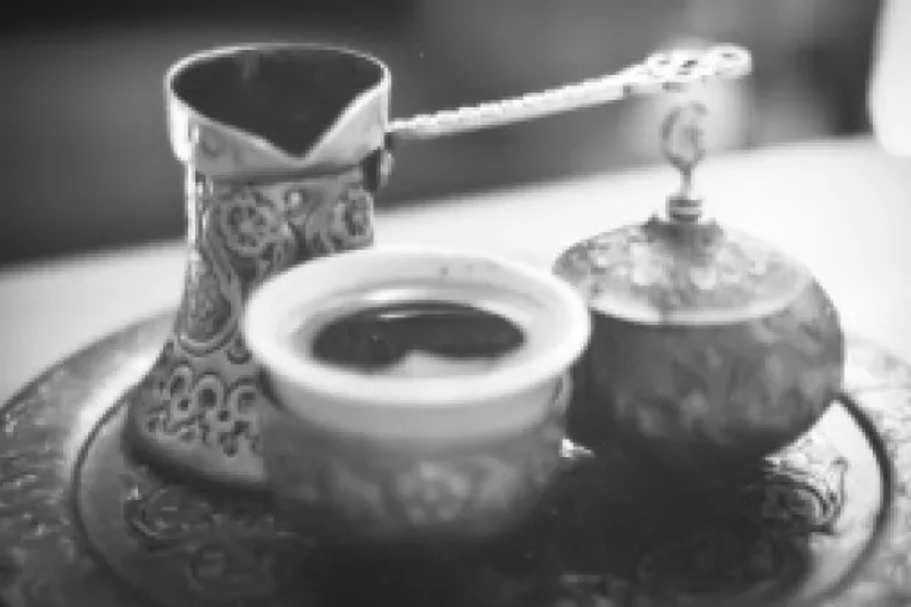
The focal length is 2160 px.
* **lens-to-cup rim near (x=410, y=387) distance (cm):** 45.7
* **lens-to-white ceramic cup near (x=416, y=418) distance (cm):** 46.0
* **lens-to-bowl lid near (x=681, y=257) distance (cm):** 51.2
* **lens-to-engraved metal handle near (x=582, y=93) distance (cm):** 54.5
